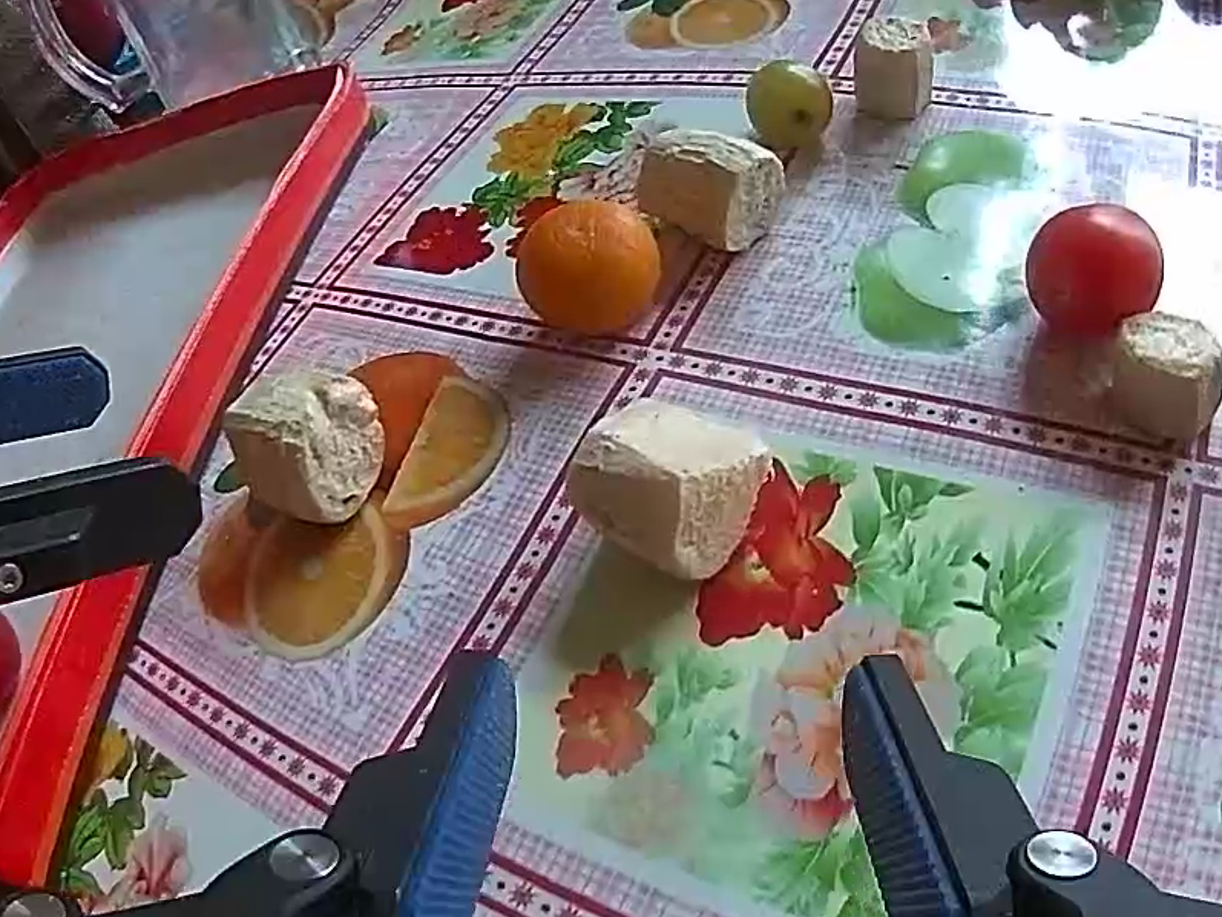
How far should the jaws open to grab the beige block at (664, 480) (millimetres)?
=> Around 35 mm, I'd say.
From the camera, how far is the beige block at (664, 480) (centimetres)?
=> Depth: 16.7 cm.
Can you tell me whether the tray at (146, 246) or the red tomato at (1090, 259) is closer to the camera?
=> The red tomato.
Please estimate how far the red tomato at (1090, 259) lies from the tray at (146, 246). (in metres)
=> I'd say 0.340 m.
